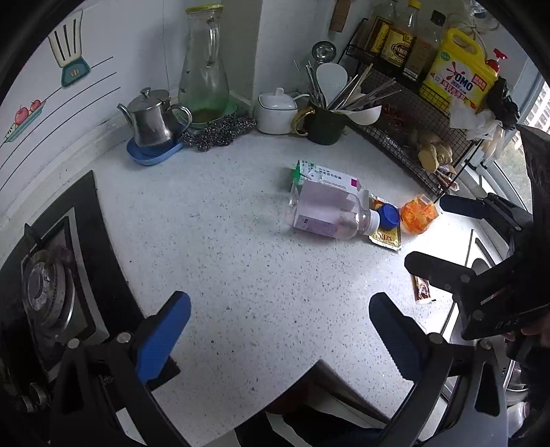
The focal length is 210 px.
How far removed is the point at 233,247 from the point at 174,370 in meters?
0.18

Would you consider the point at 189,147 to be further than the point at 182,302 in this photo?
Yes

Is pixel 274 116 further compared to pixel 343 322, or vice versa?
pixel 274 116

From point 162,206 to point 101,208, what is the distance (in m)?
0.13

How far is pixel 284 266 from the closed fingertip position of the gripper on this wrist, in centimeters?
13.8

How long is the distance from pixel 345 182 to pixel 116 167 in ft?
1.41

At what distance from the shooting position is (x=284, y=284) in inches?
10.09

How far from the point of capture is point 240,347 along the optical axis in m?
0.21

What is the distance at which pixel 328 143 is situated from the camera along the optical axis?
39.9 cm

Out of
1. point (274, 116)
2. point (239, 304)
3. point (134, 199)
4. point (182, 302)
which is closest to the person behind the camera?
point (182, 302)

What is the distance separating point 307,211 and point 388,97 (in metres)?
0.44

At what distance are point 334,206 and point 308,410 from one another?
26.7cm

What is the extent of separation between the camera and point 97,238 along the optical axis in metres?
0.23

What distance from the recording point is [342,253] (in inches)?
11.33

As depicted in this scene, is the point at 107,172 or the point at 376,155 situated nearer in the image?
the point at 107,172

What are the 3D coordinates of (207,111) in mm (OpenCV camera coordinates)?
(-147, -253, 374)

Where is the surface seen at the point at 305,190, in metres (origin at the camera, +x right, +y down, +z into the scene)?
(0.038, -0.056, 0.283)

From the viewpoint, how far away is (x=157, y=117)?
272 millimetres

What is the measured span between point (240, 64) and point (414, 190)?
461 mm

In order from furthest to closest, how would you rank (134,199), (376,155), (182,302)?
(376,155) > (134,199) > (182,302)

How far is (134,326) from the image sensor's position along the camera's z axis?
19.3 centimetres

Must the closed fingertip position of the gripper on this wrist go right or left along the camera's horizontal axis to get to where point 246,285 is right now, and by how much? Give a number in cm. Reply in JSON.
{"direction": "left", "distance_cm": 3.7}

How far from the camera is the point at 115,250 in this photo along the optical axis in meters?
0.24

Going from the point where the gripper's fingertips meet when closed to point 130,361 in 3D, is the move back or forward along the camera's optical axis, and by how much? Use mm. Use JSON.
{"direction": "back", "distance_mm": 80}

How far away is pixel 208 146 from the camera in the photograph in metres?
0.35

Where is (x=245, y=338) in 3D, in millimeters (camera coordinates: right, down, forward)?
(-36, 124, 218)

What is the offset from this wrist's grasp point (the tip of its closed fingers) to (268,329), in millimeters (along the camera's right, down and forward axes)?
(-10, 80, 96)
